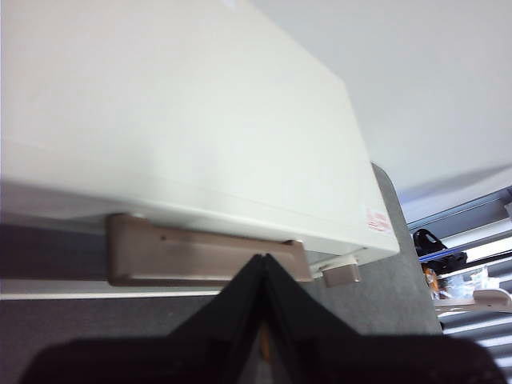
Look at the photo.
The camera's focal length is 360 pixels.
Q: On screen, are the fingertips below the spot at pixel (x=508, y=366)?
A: No.
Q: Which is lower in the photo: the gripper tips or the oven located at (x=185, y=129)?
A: The gripper tips.
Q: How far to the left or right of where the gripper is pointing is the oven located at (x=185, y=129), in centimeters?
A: 4.1 centimeters to the left.
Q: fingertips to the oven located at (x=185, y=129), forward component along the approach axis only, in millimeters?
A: 82 millimeters.
